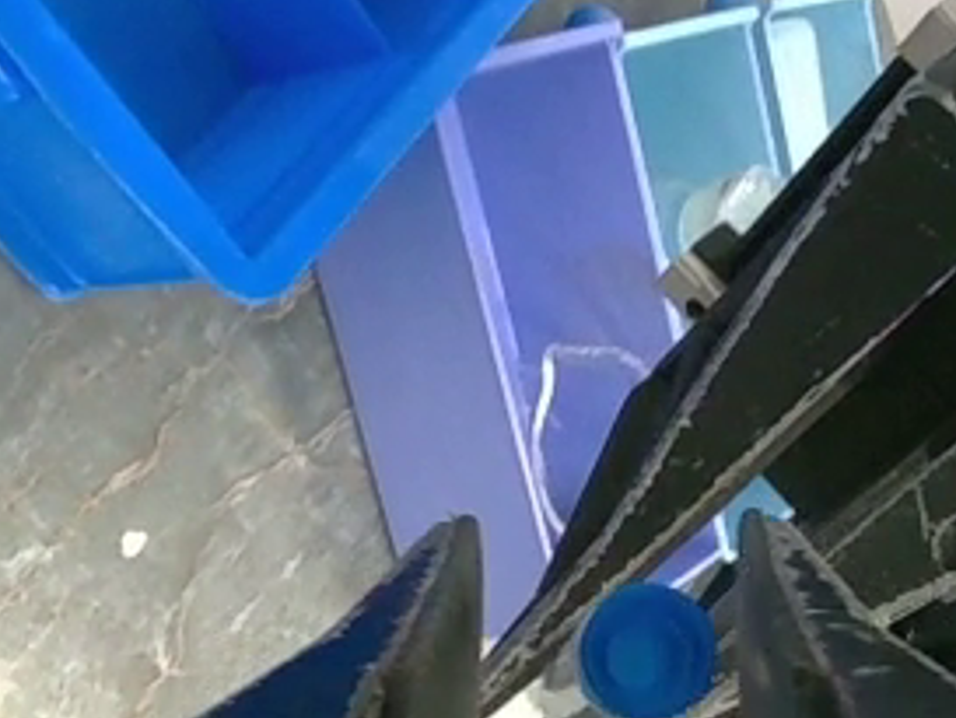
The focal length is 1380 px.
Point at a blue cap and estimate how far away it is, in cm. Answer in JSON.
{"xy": [646, 642], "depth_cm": 14.0}
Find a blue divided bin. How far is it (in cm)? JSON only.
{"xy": [155, 12], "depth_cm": 35.8}
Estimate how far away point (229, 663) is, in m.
0.379
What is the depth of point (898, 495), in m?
0.190
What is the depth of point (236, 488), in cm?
38.2
